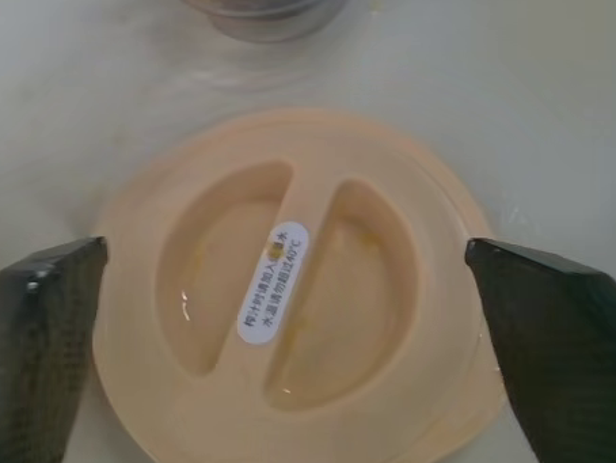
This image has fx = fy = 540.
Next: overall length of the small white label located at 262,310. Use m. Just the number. 0.04
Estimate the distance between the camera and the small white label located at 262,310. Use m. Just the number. 0.15
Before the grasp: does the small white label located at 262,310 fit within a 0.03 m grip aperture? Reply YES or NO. YES
